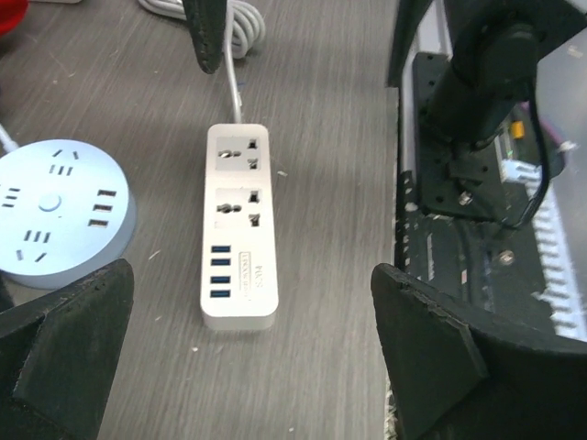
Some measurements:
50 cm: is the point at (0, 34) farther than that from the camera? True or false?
false

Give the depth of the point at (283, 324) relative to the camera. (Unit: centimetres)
27 cm

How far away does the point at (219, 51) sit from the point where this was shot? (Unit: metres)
0.19 m

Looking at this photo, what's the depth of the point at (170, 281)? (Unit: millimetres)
275 mm

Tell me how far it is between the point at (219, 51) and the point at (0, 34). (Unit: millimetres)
312 mm

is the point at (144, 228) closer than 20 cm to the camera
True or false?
false

